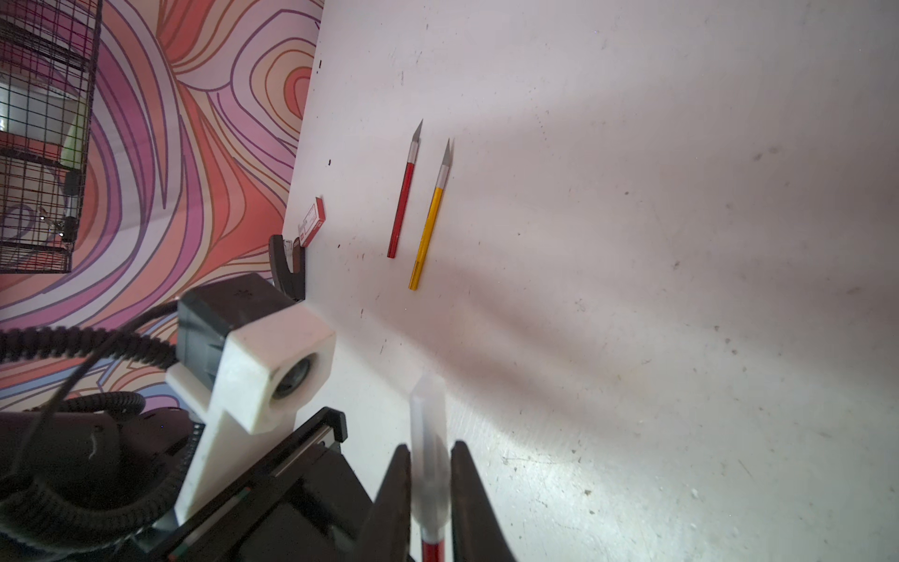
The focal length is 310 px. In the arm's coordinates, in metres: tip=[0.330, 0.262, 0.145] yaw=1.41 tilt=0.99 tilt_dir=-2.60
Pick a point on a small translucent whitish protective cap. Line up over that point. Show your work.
Small translucent whitish protective cap: at (426, 481)
Where the gripper would land: (436, 460)
Error right in the picture ≈ 0.005 m, after correcting for the viewing angle (in raw pixels, the point is left of the landing spot)
Error up in the picture ≈ -0.002 m
Picture right, in the arm's axes = (cos(yaw), sin(yaw)) = (cos(1.41), sin(1.41)) = (0.160, 0.987)
Picture up, in the arm's axes = (-sin(yaw), cos(yaw)) = (-0.987, 0.160)
Move = error right × picture right + error up × picture up = 0.005 × (0.160, 0.987) + (-0.002) × (-0.987, 0.160) = (0.003, 0.005) m
New position = tip + move = (0.330, 0.262) + (0.003, 0.005) = (0.333, 0.267) m
Length of the move = √(0.003² + 0.005²) = 0.006 m
Already lined up (within 0.02 m)? 0.006 < 0.02, so yes
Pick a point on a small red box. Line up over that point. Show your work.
Small red box: at (313, 221)
Where the gripper would land: (436, 460)
Error right in the picture ≈ -0.375 m
Error up in the picture ≈ 0.218 m
Picture right, in the arm's axes = (cos(yaw), sin(yaw)) = (cos(1.41), sin(1.41)) = (0.160, 0.987)
Picture up, in the arm's axes = (-sin(yaw), cos(yaw)) = (-0.987, 0.160)
Move = error right × picture right + error up × picture up = -0.375 × (0.160, 0.987) + 0.218 × (-0.987, 0.160) = (-0.275, -0.335) m
New position = tip + move = (0.330, 0.262) + (-0.275, -0.335) = (0.055, -0.073) m
Length of the move = √((-0.275)² + (-0.335)²) = 0.433 m
Already lined up (within 0.02 m)? 0.433 ≥ 0.02, so no
